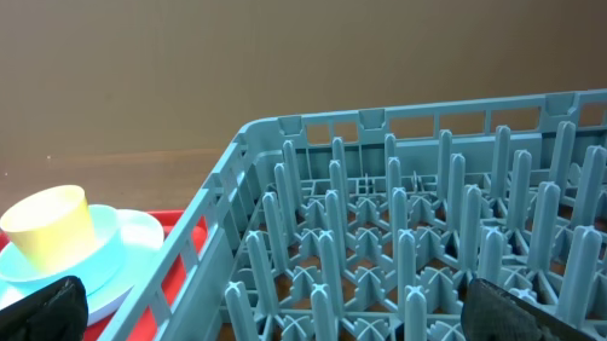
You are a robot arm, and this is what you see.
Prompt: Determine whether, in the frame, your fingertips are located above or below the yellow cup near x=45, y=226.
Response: Below

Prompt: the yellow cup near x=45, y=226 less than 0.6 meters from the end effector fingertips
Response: Yes

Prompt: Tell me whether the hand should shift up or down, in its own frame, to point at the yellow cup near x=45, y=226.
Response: Down

